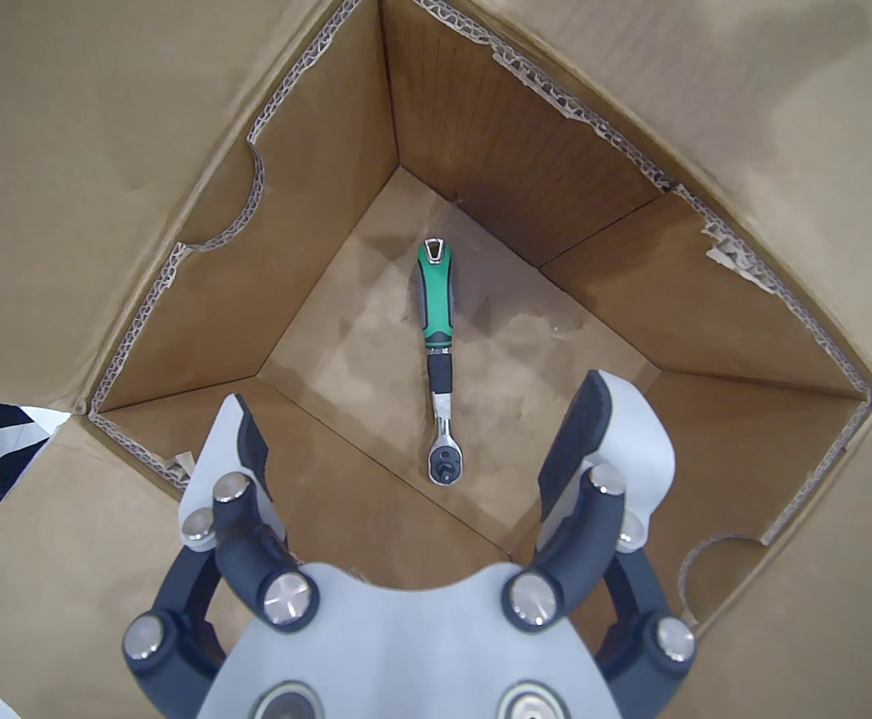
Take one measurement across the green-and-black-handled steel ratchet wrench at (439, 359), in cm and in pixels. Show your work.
Physical size ≈ 20.3 cm
Endpoints: (433, 237), (446, 486)
Size in the image = sqrt((446 - 433)^2 + (486 - 237)^2) = 249 px
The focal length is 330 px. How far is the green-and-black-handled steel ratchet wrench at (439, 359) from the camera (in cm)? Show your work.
Distance = focal length * physical size / size in the image = 330 * 20.3 / 249 = 26.9 cm
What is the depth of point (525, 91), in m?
0.13
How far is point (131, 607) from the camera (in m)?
0.13
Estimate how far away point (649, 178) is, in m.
0.13
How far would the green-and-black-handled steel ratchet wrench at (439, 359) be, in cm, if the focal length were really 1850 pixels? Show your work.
Distance = focal length * physical size / size in the image = 1850 * 20.3 / 249 = 150.8 cm
